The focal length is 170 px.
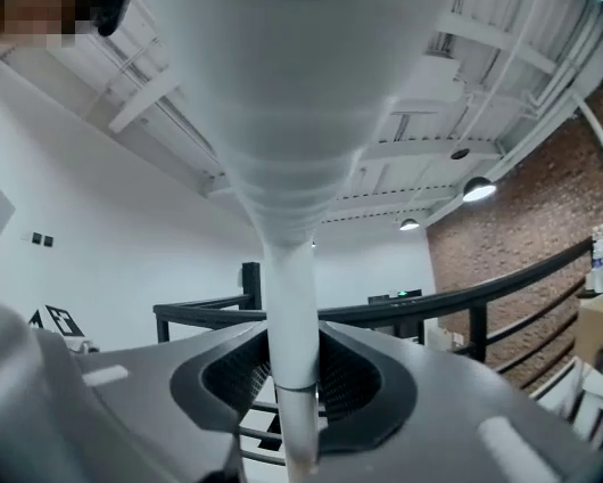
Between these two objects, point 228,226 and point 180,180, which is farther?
point 228,226

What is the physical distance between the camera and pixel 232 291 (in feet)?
11.508

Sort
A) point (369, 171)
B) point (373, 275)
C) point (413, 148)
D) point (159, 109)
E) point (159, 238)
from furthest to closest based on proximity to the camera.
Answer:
point (373, 275)
point (369, 171)
point (413, 148)
point (159, 238)
point (159, 109)

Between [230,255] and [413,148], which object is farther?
[230,255]

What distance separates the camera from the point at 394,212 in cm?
566.5

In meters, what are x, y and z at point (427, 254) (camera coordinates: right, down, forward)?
(4.413, 0.475, 5.302)

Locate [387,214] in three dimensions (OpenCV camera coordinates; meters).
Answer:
(3.084, -0.949, 5.783)

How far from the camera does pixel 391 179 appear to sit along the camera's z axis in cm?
354.1

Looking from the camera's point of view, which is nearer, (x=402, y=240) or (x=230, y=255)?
(x=230, y=255)

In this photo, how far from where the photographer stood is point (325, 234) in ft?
19.705

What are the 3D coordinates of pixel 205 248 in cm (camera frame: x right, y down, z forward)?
(-171.6, 13.8, 282.6)

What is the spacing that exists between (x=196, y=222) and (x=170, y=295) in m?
1.265

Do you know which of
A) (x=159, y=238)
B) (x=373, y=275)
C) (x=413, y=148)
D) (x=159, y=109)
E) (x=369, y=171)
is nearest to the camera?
(x=159, y=109)

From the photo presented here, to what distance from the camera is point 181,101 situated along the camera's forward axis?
138.5cm

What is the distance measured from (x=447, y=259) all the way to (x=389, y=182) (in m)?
3.156

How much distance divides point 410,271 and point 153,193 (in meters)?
6.906

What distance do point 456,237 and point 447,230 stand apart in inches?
17.28

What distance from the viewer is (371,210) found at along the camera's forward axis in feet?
17.774

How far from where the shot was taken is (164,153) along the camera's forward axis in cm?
194.2

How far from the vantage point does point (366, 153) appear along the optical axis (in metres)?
2.396

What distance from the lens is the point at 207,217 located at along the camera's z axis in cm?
292.9

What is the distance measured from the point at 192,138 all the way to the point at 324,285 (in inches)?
205.95

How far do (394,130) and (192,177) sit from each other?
3348 millimetres
